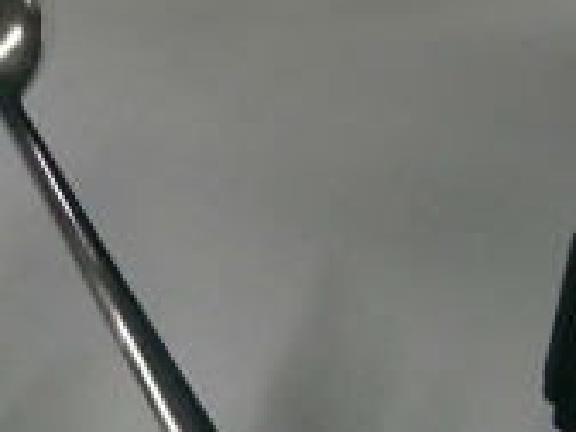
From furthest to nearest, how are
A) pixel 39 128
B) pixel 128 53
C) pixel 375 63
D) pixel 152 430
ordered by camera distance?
pixel 375 63 > pixel 128 53 > pixel 39 128 > pixel 152 430

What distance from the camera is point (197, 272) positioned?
0.524 feet

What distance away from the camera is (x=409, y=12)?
25.2 cm

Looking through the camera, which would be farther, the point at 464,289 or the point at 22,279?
the point at 464,289

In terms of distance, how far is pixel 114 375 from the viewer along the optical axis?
0.139 metres

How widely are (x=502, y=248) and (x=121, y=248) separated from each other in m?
0.093

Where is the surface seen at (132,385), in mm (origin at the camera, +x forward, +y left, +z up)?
(139, 30, -32)

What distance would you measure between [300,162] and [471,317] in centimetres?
5.3

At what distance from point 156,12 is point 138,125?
0.049 meters

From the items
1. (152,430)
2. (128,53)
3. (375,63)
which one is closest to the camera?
(152,430)

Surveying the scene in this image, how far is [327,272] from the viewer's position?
0.172 metres

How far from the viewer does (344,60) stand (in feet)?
0.739

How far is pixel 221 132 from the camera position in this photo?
7.48 inches

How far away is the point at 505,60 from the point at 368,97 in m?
0.057

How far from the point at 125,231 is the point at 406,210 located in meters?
0.071

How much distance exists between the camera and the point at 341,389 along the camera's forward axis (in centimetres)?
15.4

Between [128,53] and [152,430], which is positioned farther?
[128,53]

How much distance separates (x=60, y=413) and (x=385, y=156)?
111mm

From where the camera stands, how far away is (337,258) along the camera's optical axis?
0.575 ft

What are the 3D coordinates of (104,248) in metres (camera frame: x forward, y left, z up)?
(0.155, 0.039, -0.007)

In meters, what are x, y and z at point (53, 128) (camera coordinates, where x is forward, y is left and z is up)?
(0.172, 0.056, 0.021)

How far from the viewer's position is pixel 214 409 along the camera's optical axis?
0.141m

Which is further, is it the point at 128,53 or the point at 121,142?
the point at 128,53
